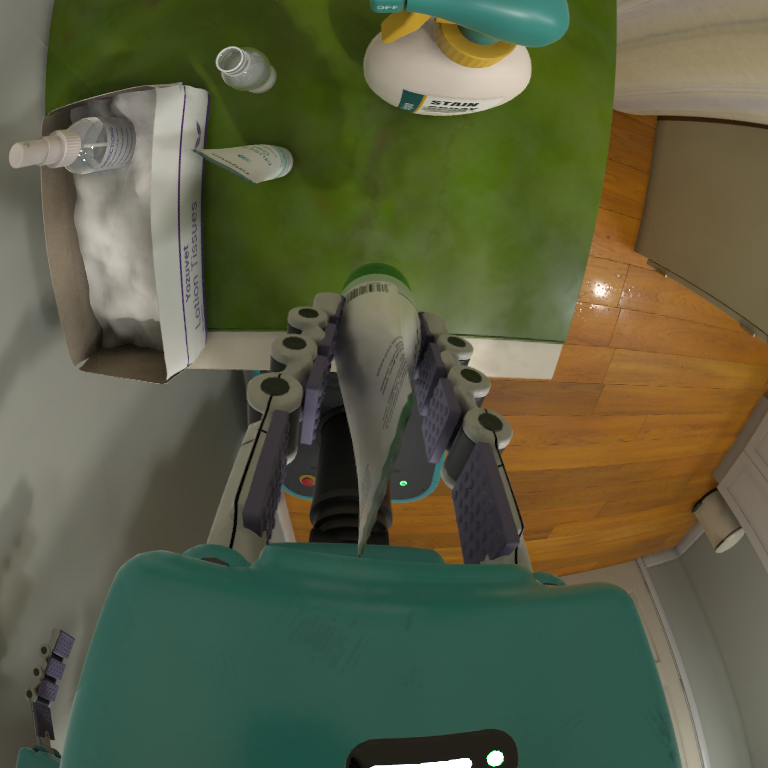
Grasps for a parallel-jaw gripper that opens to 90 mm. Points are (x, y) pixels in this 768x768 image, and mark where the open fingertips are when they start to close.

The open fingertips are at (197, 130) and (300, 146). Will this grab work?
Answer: No

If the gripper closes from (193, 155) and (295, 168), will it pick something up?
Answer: Yes

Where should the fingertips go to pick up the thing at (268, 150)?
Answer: [[228, 182], [258, 140]]

